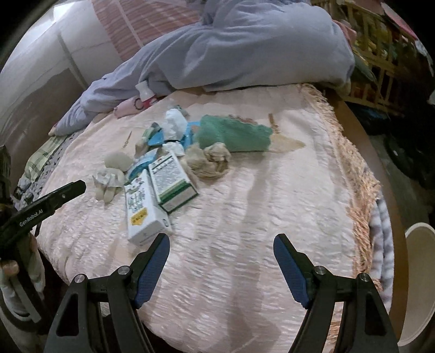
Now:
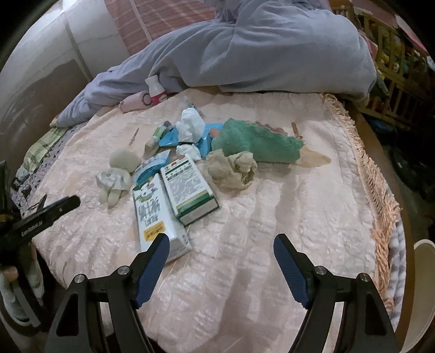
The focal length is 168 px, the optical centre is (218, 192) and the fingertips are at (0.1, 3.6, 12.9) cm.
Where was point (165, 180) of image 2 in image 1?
[151, 174]
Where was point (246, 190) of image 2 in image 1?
[222, 178]
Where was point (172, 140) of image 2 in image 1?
[160, 139]
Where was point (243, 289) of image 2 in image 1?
[215, 266]
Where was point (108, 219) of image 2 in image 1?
[105, 214]
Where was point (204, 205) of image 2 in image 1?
[183, 192]
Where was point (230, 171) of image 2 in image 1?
[205, 161]
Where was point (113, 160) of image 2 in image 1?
[108, 161]
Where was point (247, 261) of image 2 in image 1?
[220, 240]
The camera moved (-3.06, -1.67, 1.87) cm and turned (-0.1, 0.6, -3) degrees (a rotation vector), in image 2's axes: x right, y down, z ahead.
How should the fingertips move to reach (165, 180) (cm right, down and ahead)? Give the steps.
Match in image 1: (151, 174)
Lens distortion: too large to triangulate
Estimated depth ≈ 22.2 cm
Right of the camera ≈ -7.3 cm
Down from the camera ≈ -1.7 cm
Offset = (right, down, depth) - fingertips = (-7.3, -1.7, 22.2) - (0.1, 3.6, 12.9) = (-7.4, -5.3, 9.3) cm
If I closed now, would that point be between the fingertips? no
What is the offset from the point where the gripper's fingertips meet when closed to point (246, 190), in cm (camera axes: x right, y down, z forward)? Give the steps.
Match in image 1: (222, 178)
Lens distortion: small
Corrected for the turn = (222, 178) rotated by (0.1, -0.6, 3) degrees = (221, 178)
Shift in x = 221 - 246 = -25 px
Pixels from centre = 221 - 218 = 3 px
Depth = (focal length * move right - pixels from centre * move ahead) / shift = (168 * (-3.06) - 3 * 1.87) / (-25) = (-514.08 - 5.61) / (-25) = -519.69 / (-25) = 20.8 cm
Right of the camera = (x - centre x) * depth / focal length = (246 - 218) * 20.8 / 168 = 3.5 cm
Down from the camera = (y - centre y) * depth / focal length = (190 - 192) * 20.8 / 168 = -0.2 cm
Offset = (right, down, depth) - fingertips = (3.5, -0.2, 20.8) - (0.1, 3.6, 12.9) = (3.4, -3.8, 7.9) cm
If I closed now, would that point be between the fingertips? no
